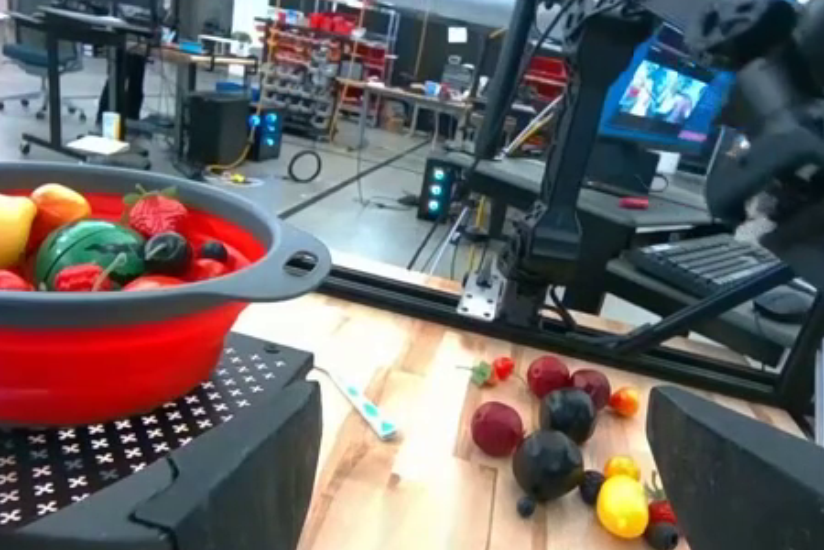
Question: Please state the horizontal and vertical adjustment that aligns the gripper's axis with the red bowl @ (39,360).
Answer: left: 0.153 m, down: 0.036 m

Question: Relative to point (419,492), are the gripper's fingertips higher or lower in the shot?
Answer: higher

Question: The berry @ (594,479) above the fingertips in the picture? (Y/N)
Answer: N

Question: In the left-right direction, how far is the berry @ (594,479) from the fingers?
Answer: right: 0.126 m

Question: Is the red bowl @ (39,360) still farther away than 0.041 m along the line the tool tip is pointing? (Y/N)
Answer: Y

